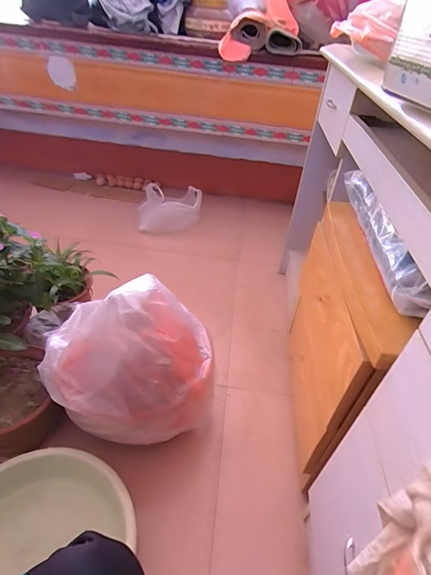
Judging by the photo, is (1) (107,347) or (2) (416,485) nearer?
(2) (416,485)

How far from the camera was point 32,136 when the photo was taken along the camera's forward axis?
203.3 centimetres

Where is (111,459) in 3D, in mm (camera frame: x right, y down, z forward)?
(-256, 422, 837)

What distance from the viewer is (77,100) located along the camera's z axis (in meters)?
1.73

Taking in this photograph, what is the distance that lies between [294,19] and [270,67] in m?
0.17

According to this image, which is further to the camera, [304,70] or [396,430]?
[304,70]

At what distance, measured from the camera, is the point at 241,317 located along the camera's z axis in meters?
1.24

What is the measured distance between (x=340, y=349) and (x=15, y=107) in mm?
1928

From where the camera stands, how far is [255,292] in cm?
136.4

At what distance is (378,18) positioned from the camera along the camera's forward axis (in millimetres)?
622

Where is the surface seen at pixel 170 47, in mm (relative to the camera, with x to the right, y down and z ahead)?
(-175, -932, 1324)

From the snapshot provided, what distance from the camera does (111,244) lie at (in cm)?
157.0

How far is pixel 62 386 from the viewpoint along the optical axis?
64.9 cm

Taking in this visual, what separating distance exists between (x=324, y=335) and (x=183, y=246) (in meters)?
1.02

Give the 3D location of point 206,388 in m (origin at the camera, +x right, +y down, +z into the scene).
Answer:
(-0.018, 0.207, 0.696)

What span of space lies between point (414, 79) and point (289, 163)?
4.756 feet

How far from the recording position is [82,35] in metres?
1.29

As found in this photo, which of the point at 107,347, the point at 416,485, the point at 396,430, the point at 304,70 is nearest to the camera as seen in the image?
the point at 416,485

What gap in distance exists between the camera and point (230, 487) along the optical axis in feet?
2.96

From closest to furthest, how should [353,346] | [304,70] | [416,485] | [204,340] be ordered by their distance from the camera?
[416,485]
[353,346]
[204,340]
[304,70]

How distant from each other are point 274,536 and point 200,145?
1.62 m

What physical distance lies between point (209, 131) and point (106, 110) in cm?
46.8
